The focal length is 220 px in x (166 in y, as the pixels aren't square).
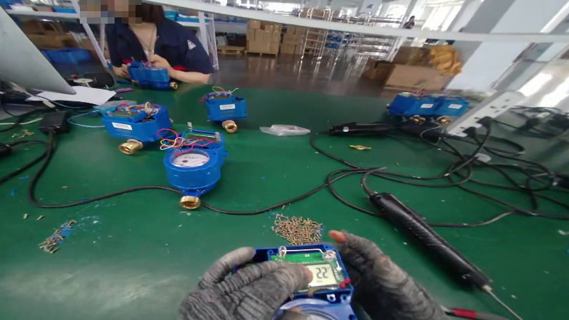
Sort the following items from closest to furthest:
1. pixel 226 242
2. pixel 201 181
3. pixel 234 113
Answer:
1. pixel 226 242
2. pixel 201 181
3. pixel 234 113

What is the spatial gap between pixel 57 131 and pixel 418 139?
1.068 meters

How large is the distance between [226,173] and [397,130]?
0.600 meters

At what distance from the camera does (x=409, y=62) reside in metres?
5.208

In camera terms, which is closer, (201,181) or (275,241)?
(275,241)

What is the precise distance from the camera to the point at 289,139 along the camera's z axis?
649 millimetres

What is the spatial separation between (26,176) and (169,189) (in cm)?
31.3

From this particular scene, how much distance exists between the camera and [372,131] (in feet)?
2.438

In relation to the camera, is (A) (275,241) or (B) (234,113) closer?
(A) (275,241)

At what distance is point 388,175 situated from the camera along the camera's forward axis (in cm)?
53.9

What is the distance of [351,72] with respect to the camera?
28.247ft

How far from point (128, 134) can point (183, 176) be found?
26.3cm

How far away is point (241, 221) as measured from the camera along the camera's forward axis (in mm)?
351

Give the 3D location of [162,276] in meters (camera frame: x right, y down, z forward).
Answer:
(-0.165, 0.206, 0.255)

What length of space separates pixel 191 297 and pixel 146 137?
18.65 inches

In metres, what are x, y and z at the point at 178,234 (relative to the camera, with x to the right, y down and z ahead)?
(-0.169, 0.156, 0.314)

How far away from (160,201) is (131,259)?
13.1 cm

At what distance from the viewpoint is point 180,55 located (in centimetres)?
107.6

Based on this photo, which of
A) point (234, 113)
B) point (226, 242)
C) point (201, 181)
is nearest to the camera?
point (226, 242)

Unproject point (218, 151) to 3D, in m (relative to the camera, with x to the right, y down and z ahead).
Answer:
(-0.122, -0.019, 0.385)

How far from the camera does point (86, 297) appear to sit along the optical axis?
8.65 inches

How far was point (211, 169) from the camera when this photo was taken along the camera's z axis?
13.80 inches
